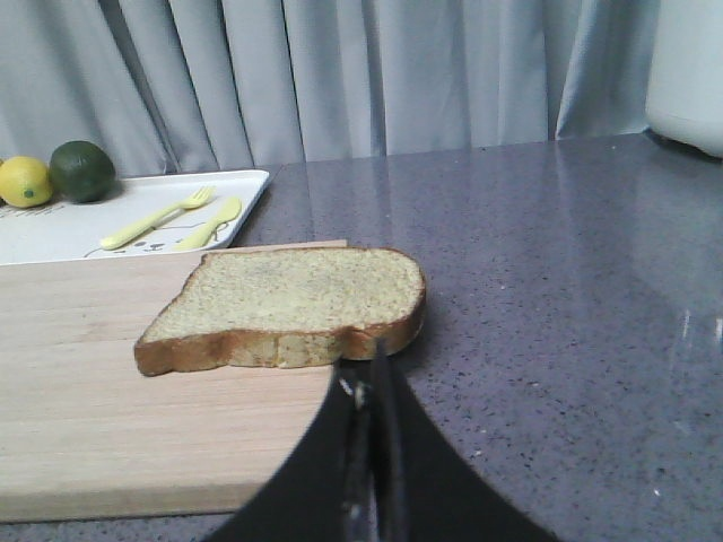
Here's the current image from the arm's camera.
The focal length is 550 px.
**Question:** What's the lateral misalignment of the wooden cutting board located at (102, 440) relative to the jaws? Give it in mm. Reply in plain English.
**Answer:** The lateral move that lines the hand up with the wooden cutting board located at (102, 440) is 111 mm left.

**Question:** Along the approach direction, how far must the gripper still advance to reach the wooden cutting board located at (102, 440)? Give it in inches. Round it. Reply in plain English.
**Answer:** Ignoring sideways offset, the wooden cutting board located at (102, 440) is ahead of the fingertips along the gripper's pointing direction by 4 in.

